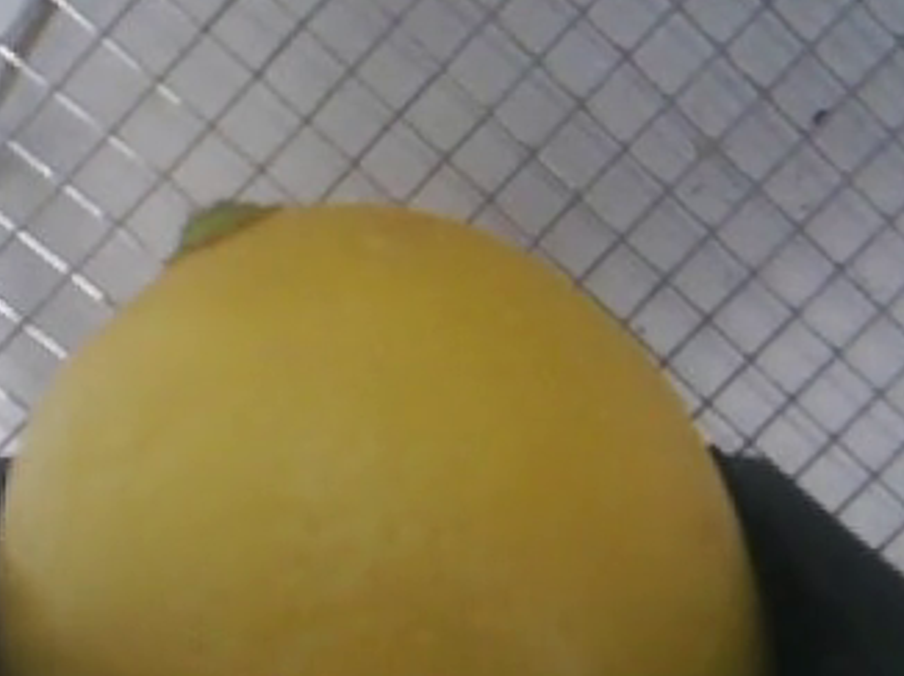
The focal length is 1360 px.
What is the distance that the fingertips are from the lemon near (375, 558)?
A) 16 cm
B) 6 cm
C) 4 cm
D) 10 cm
C) 4 cm
